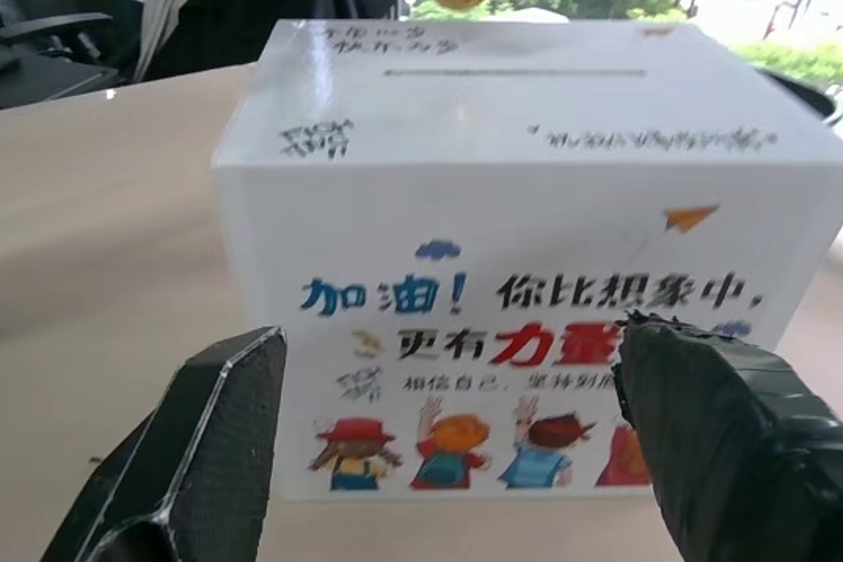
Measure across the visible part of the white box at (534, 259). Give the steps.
True span ≈ 15.8 cm
Edge pixels: (231, 264), (824, 255)
Apparent span = sqrt((824 - 231)^2 + (264 - 255)^2) = 593 px
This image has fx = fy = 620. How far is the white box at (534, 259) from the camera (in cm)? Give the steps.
Distance = focal length * true span / apparent span = 620 * 15.8 / 593 = 16.5 cm
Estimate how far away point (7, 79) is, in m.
0.786
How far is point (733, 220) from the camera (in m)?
0.155
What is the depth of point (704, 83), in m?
0.186
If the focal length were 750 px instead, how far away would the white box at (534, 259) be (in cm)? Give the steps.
Distance = focal length * true span / apparent span = 750 * 15.8 / 593 = 20.0 cm
